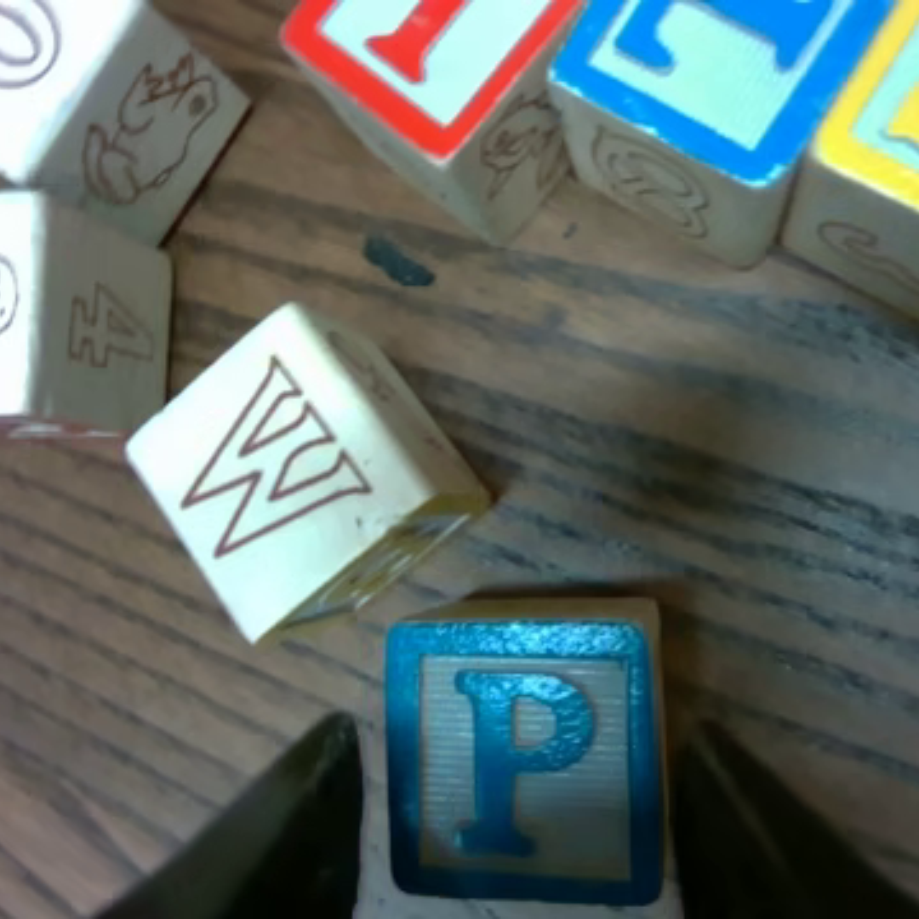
Pushing it toward the image centre, which direction does the blue-bordered block near column 693, row 80 go: right or left? Answer: left
If the picture were gradually cropped from its right side, which of the blue-bordered block near column 693, row 80 or the pale block near column 14, row 294 would survive longer? Answer: the pale block
